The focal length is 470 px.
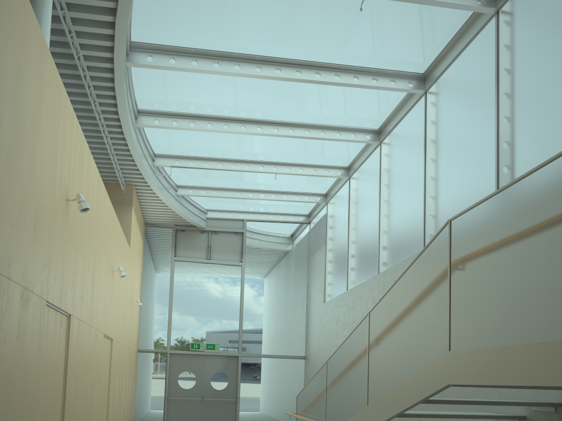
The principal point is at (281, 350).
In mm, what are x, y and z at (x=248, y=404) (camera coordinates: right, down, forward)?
(-928, 1546, 13245)

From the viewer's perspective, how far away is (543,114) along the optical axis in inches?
189

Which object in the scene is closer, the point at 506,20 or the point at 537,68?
the point at 537,68

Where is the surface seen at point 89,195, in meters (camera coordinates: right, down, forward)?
(-2.35, -1.90, 5.73)

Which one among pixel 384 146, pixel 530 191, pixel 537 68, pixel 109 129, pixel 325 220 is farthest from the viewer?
pixel 325 220

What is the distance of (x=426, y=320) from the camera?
12.5 ft

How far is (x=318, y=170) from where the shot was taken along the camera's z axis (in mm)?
10470

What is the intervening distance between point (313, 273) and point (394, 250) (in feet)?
17.1

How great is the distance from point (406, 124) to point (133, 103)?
4.53 m

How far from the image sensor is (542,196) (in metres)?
2.62

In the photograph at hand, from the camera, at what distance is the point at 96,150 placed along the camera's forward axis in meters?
8.40

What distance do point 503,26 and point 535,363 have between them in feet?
16.4

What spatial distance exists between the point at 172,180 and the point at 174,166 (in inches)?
53.0

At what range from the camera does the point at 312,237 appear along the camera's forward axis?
13522 millimetres

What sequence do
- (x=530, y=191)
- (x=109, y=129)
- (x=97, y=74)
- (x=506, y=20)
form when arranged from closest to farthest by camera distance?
(x=530, y=191) < (x=506, y=20) < (x=97, y=74) < (x=109, y=129)

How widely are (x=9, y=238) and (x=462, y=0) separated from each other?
18.8 feet

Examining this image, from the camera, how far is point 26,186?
3.52 meters

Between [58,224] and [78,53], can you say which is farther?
[78,53]

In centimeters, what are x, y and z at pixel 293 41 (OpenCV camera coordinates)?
(17, -421, 636)

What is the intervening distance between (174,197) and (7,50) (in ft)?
28.0

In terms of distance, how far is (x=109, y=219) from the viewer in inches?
284

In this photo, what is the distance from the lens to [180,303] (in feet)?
42.8

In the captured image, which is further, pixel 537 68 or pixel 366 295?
pixel 366 295
